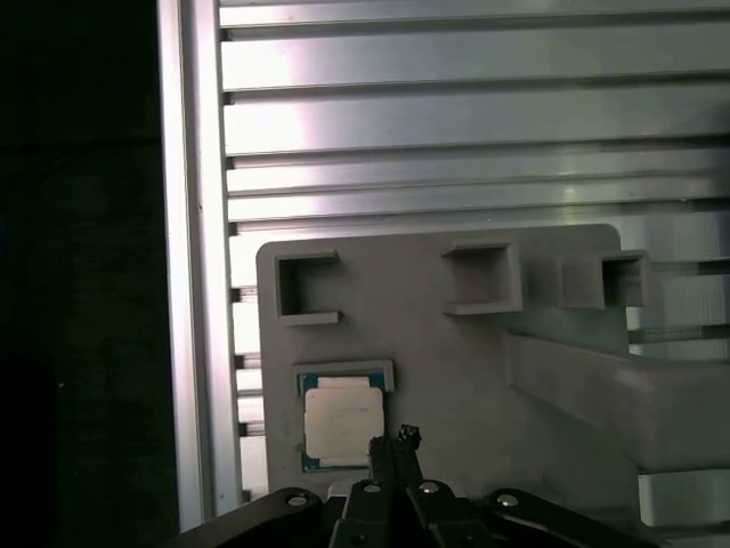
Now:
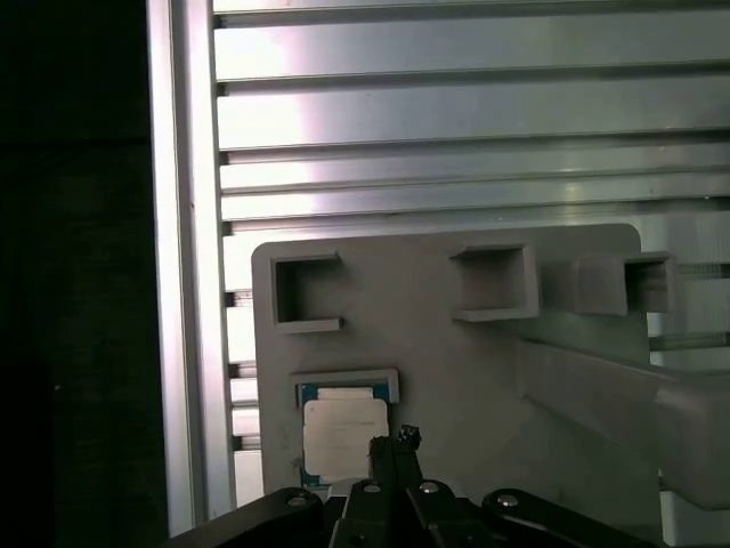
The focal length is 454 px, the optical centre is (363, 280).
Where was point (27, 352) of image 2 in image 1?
[32, 350]
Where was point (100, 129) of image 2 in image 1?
[104, 131]
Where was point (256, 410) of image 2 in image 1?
[260, 399]
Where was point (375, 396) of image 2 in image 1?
[372, 385]
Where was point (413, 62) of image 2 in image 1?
[407, 72]
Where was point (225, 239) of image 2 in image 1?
[231, 238]
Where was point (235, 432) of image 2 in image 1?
[241, 419]
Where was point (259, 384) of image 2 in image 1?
[263, 374]
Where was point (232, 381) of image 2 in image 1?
[237, 372]
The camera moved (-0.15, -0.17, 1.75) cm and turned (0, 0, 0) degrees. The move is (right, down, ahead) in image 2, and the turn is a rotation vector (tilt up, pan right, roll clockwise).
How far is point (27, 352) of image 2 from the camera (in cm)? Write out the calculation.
In image 1: (32, 350)
Lens distortion: small
With the camera's turn undone = (32, 350) rotated by (0, 0, 0) degrees = (32, 350)
Disparity in x = 32 - 27 = 5 px, too small to triangulate
Estimated depth ~ 107.0 cm
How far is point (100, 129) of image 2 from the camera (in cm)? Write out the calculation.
In image 1: (104, 131)
Lens distortion: small
With the camera's turn undone = (104, 131) rotated by (0, 0, 0) degrees = (104, 131)
Disparity in x = 104 - 100 = 4 px, too small to triangulate
Estimated depth ~ 107.1 cm
